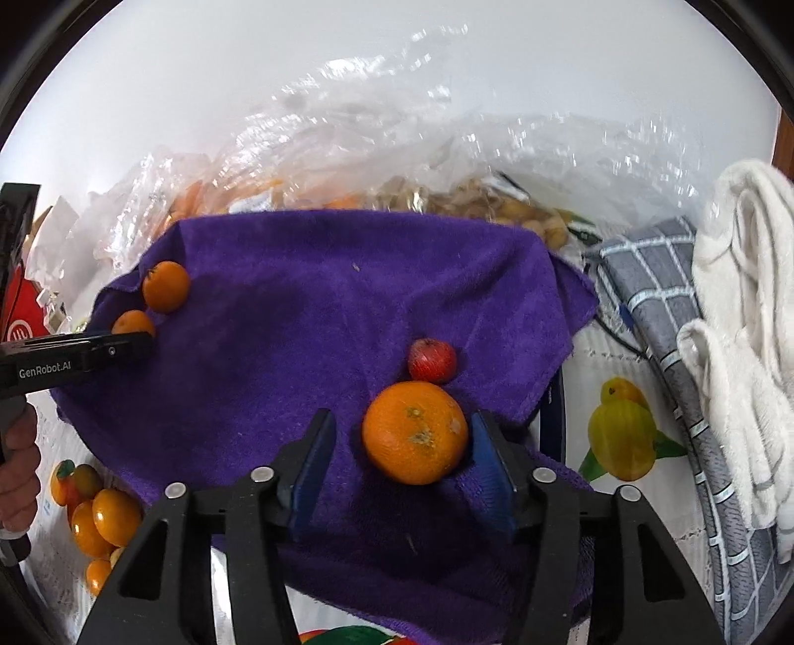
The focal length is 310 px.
Based on this photo, what's the distance between the orange fruit at (415, 430) and the purple towel at (304, 312) (centimeters)? Leave out the unit.
=> 11.3
Teleop here, how wide is the orange fruit at (415, 430) so I can set the jaws (centimeters)? Leave out the unit.
=> 3.9
Estimate the distance between the camera and the orange fruit at (415, 430). (Unit: centimeters) Leave out the unit.
=> 10.3
